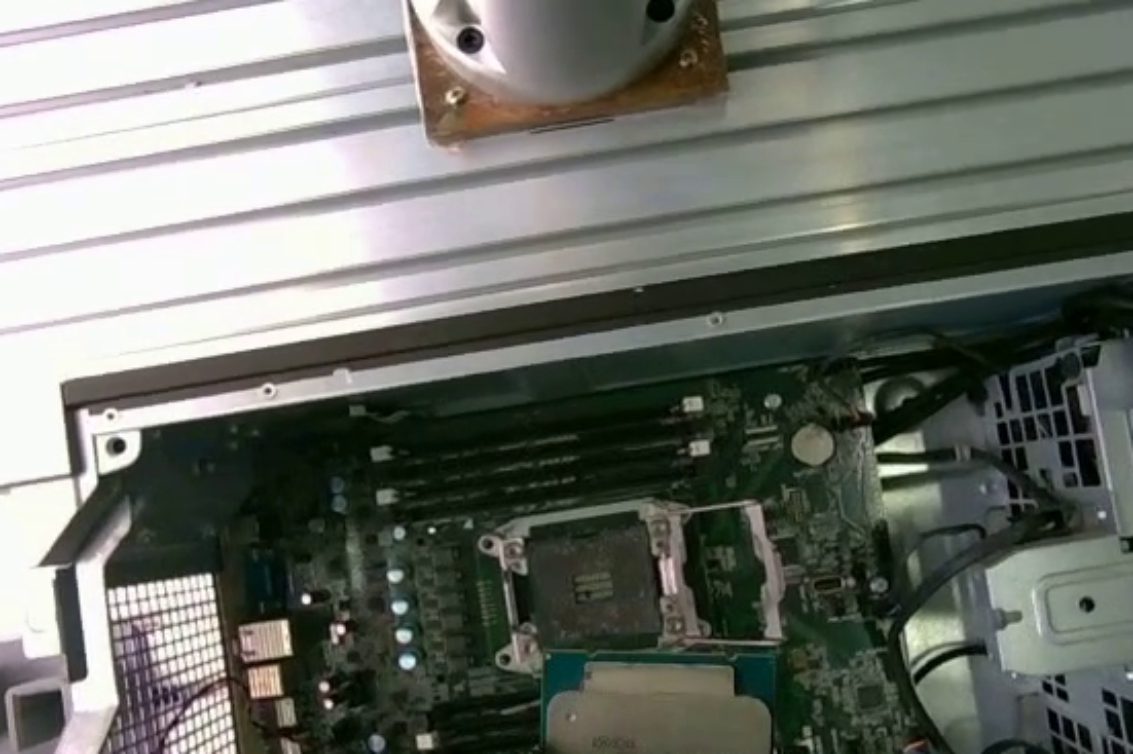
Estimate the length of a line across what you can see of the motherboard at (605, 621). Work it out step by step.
Physical size ≈ 30.1 cm
Opposite edges: (239, 654), (891, 596)
Apparent size = √((891 − 239)² + (654 − 596)²) = 655 px
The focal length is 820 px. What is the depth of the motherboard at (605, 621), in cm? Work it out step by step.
Distance = focal length × physical size ÷ apparent size = 820 × 30.1 ÷ 655 = 37.7 cm
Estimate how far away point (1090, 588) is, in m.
0.306
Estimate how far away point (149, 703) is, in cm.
29.6
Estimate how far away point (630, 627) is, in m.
0.387
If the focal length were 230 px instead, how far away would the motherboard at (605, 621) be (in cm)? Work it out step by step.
Distance = focal length × physical size ÷ apparent size = 230 × 30.1 ÷ 655 = 10.6 cm
